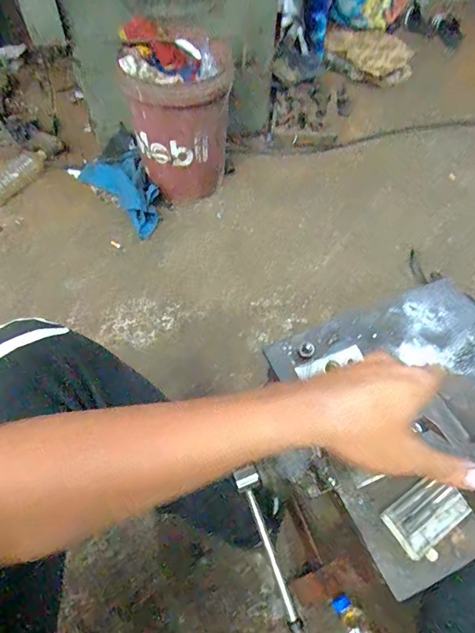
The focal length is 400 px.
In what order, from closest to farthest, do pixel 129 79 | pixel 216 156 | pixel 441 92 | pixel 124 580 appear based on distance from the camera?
pixel 124 580, pixel 129 79, pixel 216 156, pixel 441 92

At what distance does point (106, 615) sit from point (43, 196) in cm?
111.8

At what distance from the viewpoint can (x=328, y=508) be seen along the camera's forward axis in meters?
0.763

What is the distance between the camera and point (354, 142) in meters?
1.449

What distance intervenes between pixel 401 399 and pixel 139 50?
4.007 ft

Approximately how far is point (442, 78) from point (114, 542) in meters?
2.046

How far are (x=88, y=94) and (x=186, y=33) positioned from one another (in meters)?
0.361

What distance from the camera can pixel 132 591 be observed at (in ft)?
2.427

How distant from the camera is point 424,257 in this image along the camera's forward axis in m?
1.202

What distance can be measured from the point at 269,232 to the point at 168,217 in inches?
12.69

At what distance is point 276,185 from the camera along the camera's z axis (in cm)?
130.5

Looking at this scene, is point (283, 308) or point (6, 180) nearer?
point (283, 308)

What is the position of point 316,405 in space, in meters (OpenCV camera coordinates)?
(0.050, 0.055, 0.251)

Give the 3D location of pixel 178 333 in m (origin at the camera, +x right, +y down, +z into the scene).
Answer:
(-0.153, 0.043, 1.046)

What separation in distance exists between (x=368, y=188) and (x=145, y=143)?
739 millimetres

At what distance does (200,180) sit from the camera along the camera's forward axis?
4.057 feet

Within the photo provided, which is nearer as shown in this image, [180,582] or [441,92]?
[180,582]

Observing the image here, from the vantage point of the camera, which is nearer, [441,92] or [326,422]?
[326,422]

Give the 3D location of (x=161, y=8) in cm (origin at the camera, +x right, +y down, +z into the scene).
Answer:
(-20.7, -83.6, 108.9)

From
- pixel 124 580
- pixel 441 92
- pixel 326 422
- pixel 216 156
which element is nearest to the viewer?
pixel 326 422

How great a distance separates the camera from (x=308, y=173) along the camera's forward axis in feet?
4.500

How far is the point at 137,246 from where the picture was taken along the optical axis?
1207 mm

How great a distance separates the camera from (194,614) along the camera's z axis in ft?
2.413
